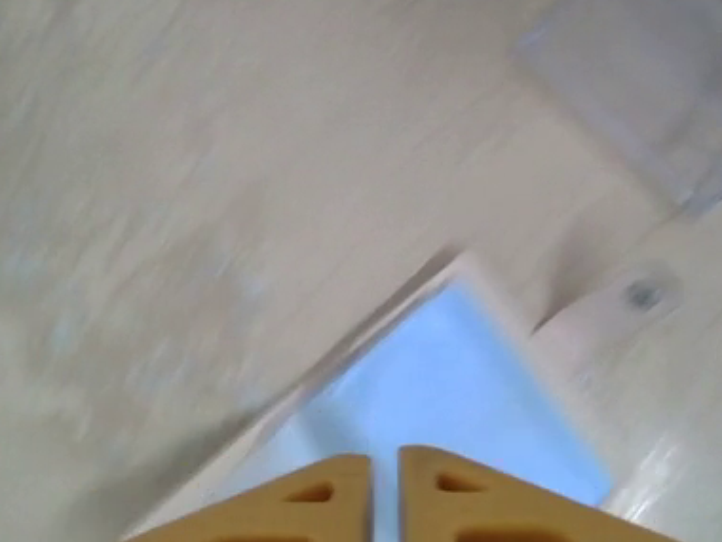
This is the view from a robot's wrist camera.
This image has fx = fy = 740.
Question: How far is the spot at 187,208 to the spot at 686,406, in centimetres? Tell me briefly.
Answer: 20.7 cm or so.

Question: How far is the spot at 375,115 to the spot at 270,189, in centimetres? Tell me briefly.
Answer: 5.2 cm or so.

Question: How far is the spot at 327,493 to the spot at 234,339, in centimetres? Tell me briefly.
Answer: 18.3 cm or so.

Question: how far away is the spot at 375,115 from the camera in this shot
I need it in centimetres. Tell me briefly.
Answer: 28.8 cm from the camera.

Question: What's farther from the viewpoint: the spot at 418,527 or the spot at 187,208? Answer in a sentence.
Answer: The more distant is the spot at 187,208.

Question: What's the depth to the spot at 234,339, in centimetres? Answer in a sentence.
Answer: It's about 26.1 cm away.

